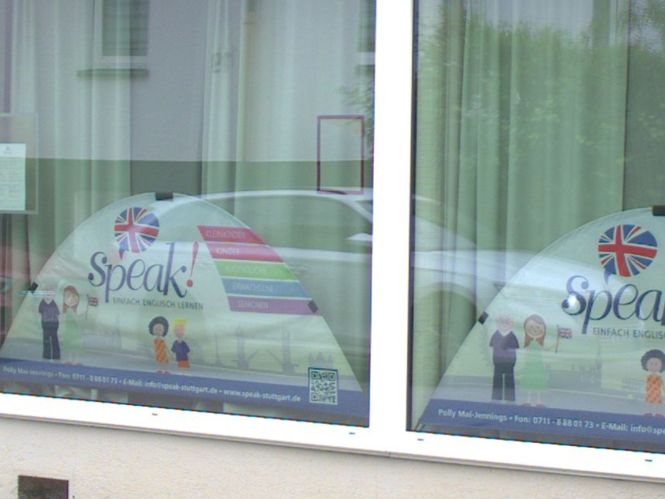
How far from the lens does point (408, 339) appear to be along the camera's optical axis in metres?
10.8

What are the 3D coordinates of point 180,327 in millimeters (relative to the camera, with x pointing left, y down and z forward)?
(654, 333, 11599)

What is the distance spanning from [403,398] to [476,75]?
1.33 metres

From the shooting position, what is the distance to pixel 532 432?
34.8ft

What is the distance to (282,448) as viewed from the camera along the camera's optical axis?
11205mm

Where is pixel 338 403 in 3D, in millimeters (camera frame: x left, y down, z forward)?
(-22, 635, 11235)

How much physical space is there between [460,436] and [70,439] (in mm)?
2011

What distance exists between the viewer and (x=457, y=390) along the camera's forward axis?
429 inches

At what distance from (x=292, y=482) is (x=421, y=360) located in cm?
87

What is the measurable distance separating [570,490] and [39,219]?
2.98 m

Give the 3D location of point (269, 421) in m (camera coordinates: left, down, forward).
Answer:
(0.27, 0.73, 11.50)

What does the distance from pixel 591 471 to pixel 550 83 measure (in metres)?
1.54

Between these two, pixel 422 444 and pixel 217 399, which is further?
pixel 217 399

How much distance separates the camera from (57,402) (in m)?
12.3

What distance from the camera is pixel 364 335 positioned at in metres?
11.3

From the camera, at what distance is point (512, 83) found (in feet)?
35.3

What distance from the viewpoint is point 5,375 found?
40.8ft

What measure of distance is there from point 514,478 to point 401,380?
25.8 inches

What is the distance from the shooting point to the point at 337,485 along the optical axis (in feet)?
36.4
